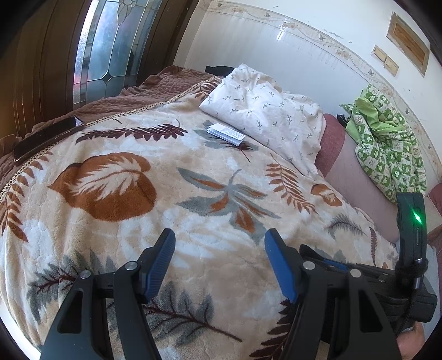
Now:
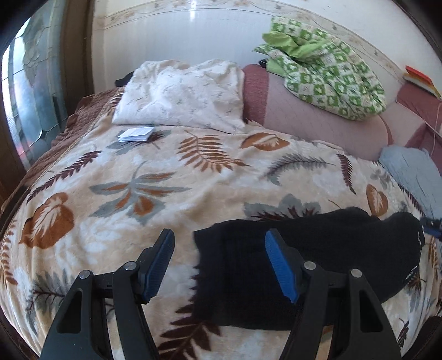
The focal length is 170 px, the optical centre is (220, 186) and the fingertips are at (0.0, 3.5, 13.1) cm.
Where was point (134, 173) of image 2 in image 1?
[231, 178]
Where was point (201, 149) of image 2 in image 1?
[284, 181]
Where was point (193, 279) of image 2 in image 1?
[282, 305]
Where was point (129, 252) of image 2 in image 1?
[243, 270]
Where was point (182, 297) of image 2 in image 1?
[273, 320]
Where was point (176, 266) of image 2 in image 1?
[273, 290]
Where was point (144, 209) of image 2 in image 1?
[246, 224]
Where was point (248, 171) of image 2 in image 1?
[317, 218]
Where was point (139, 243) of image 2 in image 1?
[253, 263]
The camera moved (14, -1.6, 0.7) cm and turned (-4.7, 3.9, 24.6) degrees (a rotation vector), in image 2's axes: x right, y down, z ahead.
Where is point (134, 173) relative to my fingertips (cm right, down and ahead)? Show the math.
In image 1: (231, 178)
Lens distortion: too large to triangulate
Estimated depth ≈ 27.7 cm
Right of the camera ≈ -15.4 cm
Down from the camera ≈ -2.2 cm
Offset = (right, down, depth) - fingertips = (-15.4, -2.2, 27.7) - (0.0, 3.5, 13.1) = (-15.4, -5.7, 14.6) cm
Between the fingers? no
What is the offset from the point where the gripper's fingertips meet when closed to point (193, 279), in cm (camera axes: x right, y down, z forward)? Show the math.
In image 1: (282, 305)
Lens distortion: too large to triangulate
Estimated depth ≈ 16.4 cm
Right of the camera ≈ -2.9 cm
Down from the camera ≈ 10.2 cm
Offset = (right, down, depth) - fingertips = (-2.9, 10.2, 16.4) - (0.0, 3.5, 13.1) = (-2.9, 6.7, 3.3) cm
Between the fingers? no
